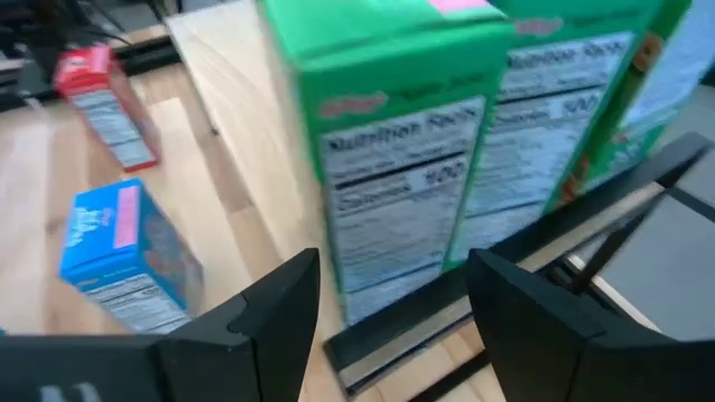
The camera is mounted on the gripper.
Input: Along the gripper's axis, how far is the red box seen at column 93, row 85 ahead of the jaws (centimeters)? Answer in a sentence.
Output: Looking down the gripper's axis, the fingertips are behind the red box seen at column 93, row 85 by 28 centimeters.
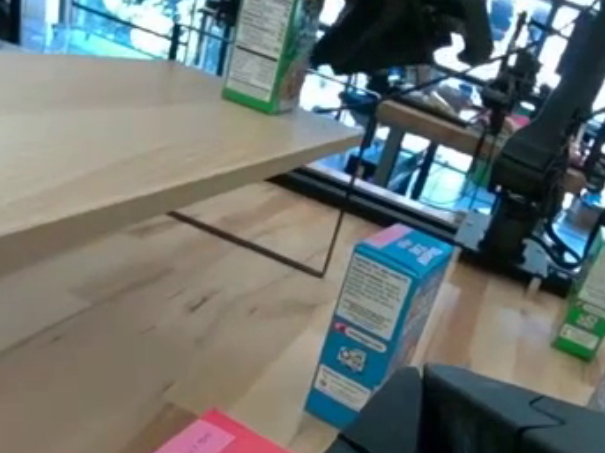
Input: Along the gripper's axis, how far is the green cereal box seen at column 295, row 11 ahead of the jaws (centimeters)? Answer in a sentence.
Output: Looking down the gripper's axis, the fingertips are behind the green cereal box seen at column 295, row 11 by 36 centimeters.
